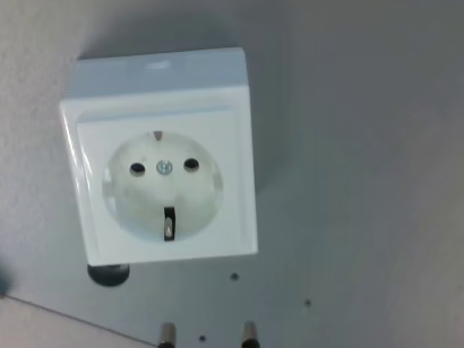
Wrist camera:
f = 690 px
- To make the centring error on the white socket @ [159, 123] worse, should the camera be rotated right or left?
= right
- Would the right arm have the shorter reach to the white socket, if arms stood at the photo's left and right edges?
= no
